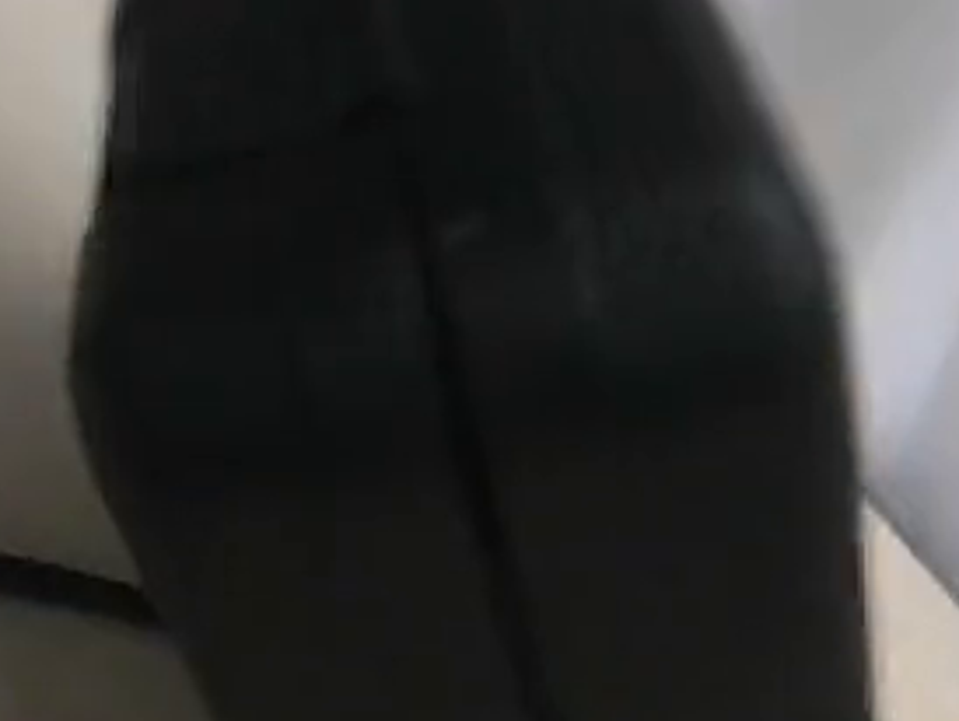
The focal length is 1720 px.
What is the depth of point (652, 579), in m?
0.13
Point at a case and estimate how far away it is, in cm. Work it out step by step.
Position in the image: (484, 617)
Opposite edges: (179, 651), (867, 598)
Size in the image = √((867 - 179)² + (651 - 598)²) = 690 px
Actual size ≈ 5.4 cm
Depth = focal length · actual size / size in the image = 1720 · 5.4 / 690 = 13.5 cm
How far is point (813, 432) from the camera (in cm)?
12.2
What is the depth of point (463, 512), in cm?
12.5
